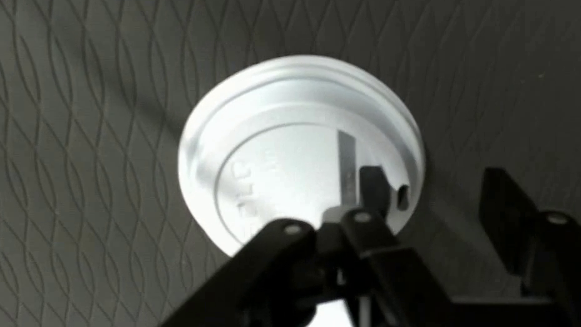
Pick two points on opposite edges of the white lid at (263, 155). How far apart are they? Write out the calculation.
Real size ≈ 8.6 cm
Opposite edges: (177, 167), (420, 134)
Size in pixels = sqrt((420 - 177)^2 + (167 - 134)^2) = 245 px
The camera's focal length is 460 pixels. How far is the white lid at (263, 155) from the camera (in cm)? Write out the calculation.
Depth = focal length * real size / size in pixels = 460 * 8.6 / 245 = 16.1 cm
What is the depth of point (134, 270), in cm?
19.8
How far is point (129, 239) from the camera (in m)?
0.189
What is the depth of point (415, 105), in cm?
16.8
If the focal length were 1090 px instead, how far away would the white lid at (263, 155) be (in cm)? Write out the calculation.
Depth = focal length * real size / size in pixels = 1090 * 8.6 / 245 = 38.3 cm
